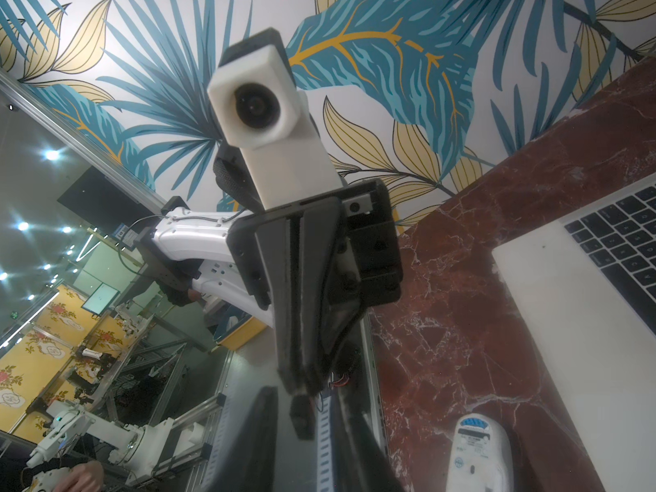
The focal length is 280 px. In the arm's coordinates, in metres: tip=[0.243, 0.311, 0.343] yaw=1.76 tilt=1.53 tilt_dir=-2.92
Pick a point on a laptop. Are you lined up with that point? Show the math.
Laptop: pixel (602, 275)
Spot straight below the gripper: (303, 400)
Error right in the picture ≈ 0.190 m
Error up in the picture ≈ 0.211 m
Picture right, in the arm's axes = (cos(yaw), sin(yaw)) = (cos(1.76), sin(1.76)) = (-0.188, 0.982)
Picture up, in the arm's axes = (-sin(yaw), cos(yaw)) = (-0.982, -0.188)
Move = error right × picture right + error up × picture up = 0.190 × (-0.188, 0.982) + 0.211 × (-0.982, -0.188) = (-0.243, 0.147) m
Goal = tip + move = (0.243, 0.311) + (-0.243, 0.147) = (0.000, 0.458) m
Distance to move = √((-0.243)² + 0.147²) = 0.284 m
Lined up (within 0.02 m)? 0.284 ≥ 0.02, so no
